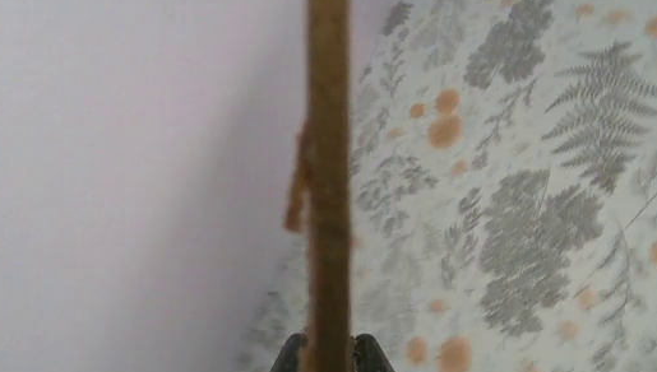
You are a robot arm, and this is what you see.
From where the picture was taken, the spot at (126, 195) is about 52.6 centimetres away.
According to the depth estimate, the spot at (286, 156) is 66.5 centimetres from the camera.
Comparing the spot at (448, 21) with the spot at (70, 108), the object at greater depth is the spot at (448, 21).
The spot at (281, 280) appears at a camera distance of 65.8 centimetres.
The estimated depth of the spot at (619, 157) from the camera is 46.9 centimetres.
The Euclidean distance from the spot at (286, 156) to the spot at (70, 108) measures 25.8 centimetres.
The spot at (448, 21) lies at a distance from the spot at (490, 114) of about 16.6 centimetres.
